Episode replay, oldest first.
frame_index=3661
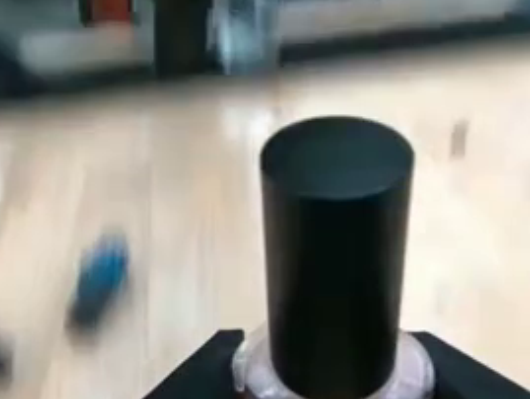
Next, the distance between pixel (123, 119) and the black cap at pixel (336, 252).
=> 48 cm.
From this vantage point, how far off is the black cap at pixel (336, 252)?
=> 7 cm.
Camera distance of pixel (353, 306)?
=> 7 cm.
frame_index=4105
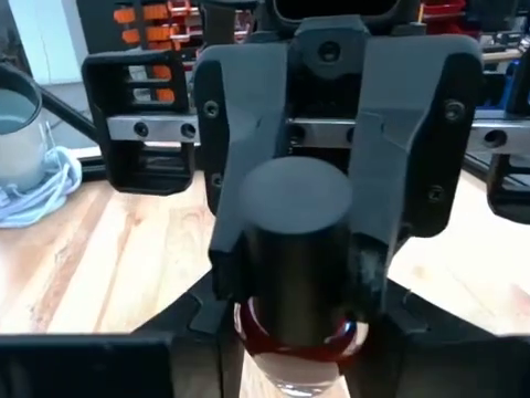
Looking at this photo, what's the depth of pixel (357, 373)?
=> 8 cm.
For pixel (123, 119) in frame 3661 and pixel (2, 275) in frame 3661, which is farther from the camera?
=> Pixel (123, 119) in frame 3661.
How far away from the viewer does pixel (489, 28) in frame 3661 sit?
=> 59 cm.
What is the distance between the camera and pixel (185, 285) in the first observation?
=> 34 cm.
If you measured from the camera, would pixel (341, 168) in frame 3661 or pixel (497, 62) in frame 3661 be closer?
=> Pixel (341, 168) in frame 3661.
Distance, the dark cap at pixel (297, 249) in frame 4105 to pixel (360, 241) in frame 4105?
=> 2 cm.
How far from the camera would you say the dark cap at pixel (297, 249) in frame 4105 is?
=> 6 cm.
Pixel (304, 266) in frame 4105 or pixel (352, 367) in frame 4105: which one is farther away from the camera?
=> Pixel (352, 367) in frame 4105.
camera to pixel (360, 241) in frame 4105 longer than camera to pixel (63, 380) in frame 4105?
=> Yes.
